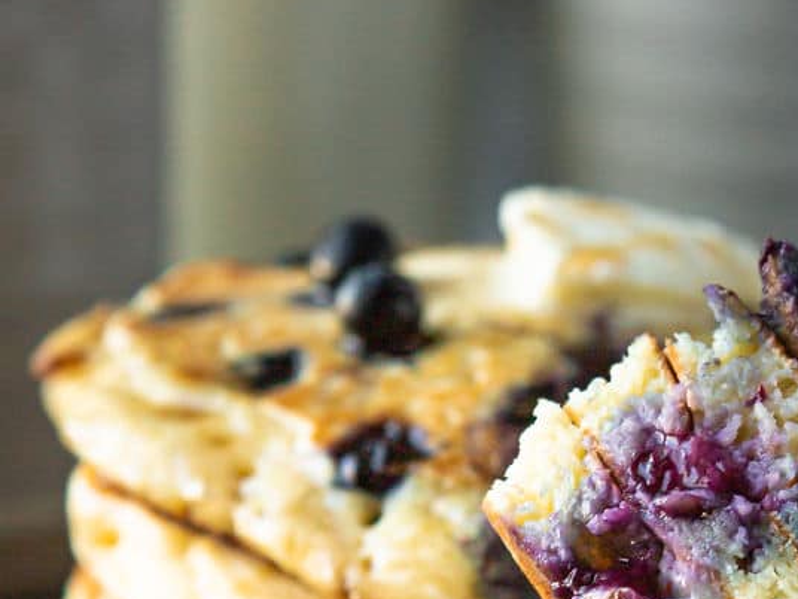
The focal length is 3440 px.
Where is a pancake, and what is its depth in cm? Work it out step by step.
Location: (301, 437)
Endpoints: (46, 340), (480, 501)
Span in pixels = sqrt((480 - 46)^2 + (501 - 340)^2) = 463 px
True span: about 4.8 cm
Depth = focal length * true span / span in pixels = 3440 * 4.8 / 463 = 35.7 cm
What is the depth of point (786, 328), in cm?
30.7
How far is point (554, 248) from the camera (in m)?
0.374
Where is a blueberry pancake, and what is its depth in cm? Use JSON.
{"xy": [760, 580], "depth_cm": 29.9}
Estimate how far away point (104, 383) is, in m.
0.371
